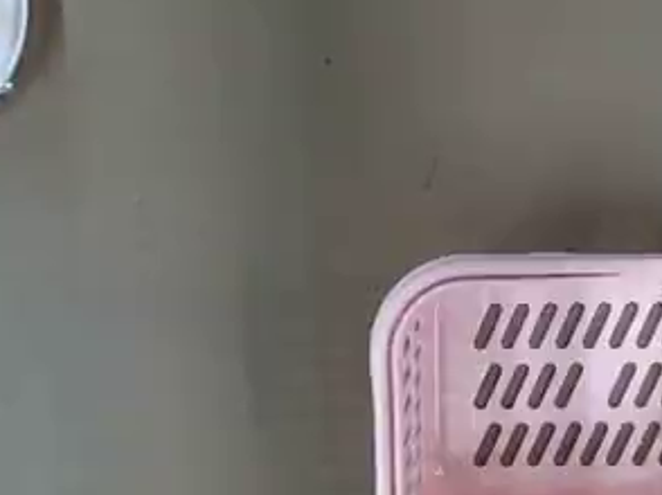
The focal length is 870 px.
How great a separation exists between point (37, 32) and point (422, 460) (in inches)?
14.63

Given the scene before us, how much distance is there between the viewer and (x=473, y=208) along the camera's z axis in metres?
0.572

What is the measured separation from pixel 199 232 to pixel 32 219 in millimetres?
113

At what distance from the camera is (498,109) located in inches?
22.24

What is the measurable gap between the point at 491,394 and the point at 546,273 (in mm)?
177

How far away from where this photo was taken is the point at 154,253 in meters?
0.603

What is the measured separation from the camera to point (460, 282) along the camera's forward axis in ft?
1.418

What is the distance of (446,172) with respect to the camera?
0.572 meters

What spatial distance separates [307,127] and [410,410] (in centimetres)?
20.4

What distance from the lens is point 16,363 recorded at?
2.037 feet

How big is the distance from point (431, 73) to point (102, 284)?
261 mm

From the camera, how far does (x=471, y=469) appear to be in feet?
1.912

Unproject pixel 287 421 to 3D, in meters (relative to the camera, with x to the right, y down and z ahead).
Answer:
(-0.029, 0.121, 0.600)

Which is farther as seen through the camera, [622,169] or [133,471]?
[133,471]

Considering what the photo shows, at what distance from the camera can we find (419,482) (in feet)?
1.704

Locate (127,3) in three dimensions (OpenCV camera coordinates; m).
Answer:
(-0.128, -0.155, 0.593)

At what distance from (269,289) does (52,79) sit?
195 millimetres

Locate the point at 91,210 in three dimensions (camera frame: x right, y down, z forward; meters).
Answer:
(-0.158, -0.023, 0.606)

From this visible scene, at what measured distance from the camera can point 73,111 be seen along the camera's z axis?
60.3 cm

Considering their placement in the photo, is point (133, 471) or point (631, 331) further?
point (133, 471)
